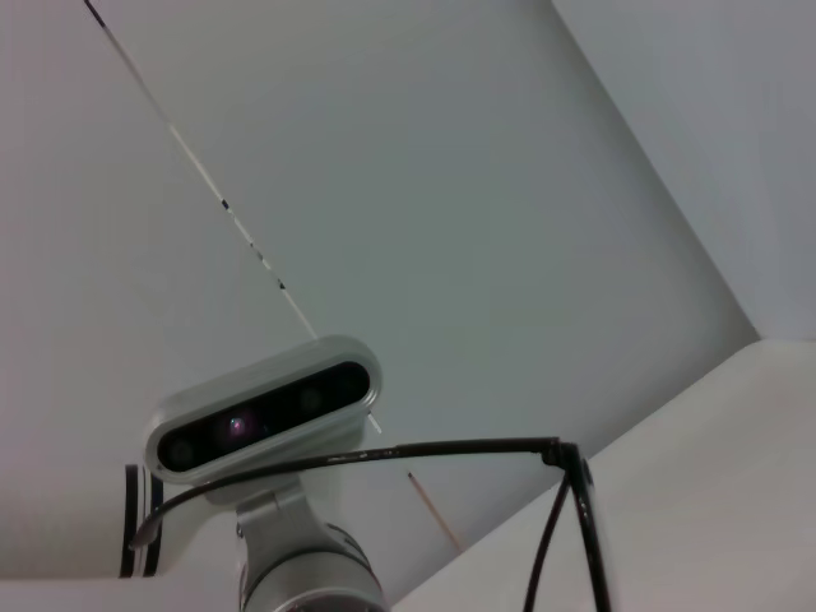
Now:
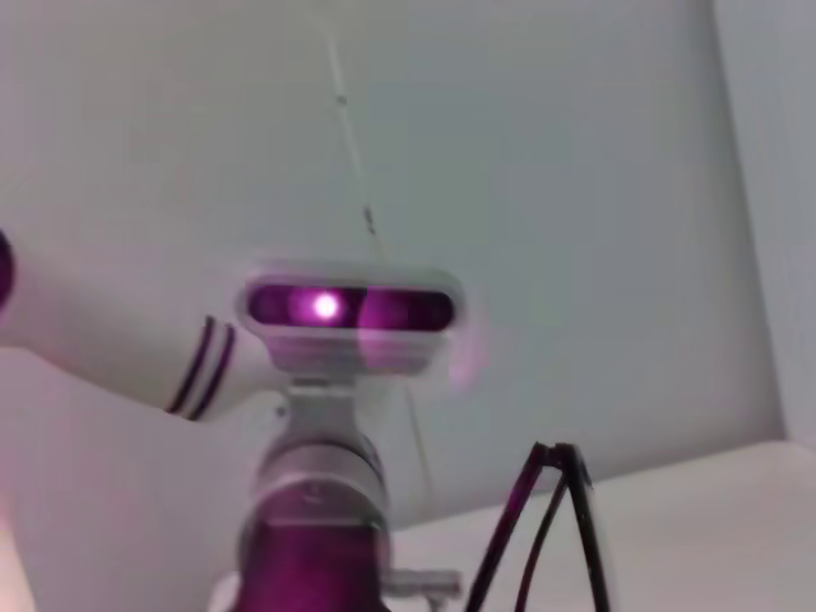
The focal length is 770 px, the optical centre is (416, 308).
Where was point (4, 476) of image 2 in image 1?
out of view
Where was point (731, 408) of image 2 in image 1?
[697, 332]
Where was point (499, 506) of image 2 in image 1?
[518, 517]
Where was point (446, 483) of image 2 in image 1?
[460, 516]
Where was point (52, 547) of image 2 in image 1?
out of view
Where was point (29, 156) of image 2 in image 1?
out of view
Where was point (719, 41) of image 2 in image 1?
out of view
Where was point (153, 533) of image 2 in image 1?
out of view
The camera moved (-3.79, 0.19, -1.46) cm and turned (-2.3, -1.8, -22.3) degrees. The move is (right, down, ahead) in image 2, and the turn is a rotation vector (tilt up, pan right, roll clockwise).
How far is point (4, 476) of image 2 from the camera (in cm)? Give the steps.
In image 1: out of view, so can't triangulate
Depth by eye: about 68.6 cm
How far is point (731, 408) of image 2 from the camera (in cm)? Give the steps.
In image 1: (697, 332)
Lens distortion: small
With the camera's turn undone = (697, 332) rotated by (2.3, 1.8, 22.3) degrees = (699, 412)
Shift in x = 699 - 731 = -32 px
Pixels from centre = 699 - 416 = 283 px
Depth = (focal length * move right - pixels from centre * move ahead) / shift = (770 * (-3.79) - 283 * (-1.46)) / (-32) = (-2918.3 - (-413.18)) / (-32) = -2505.12 / (-32) = 78.3 cm
